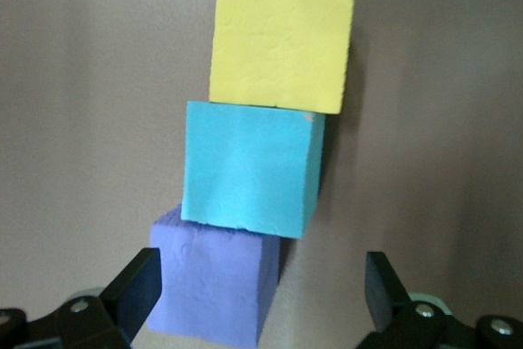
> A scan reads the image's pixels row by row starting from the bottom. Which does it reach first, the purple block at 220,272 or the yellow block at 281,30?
the purple block
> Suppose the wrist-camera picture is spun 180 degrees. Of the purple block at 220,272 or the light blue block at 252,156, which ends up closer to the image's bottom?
the light blue block
